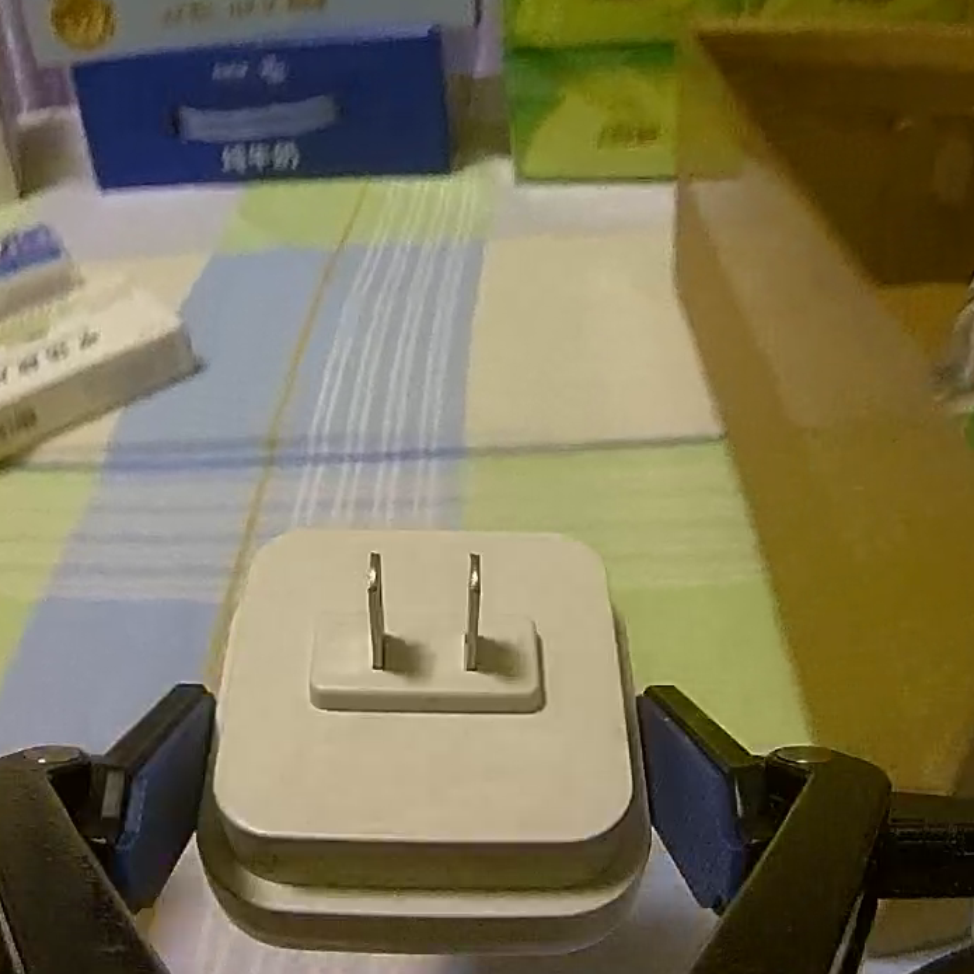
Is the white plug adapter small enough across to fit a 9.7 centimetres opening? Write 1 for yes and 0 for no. 1
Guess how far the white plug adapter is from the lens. 12 centimetres
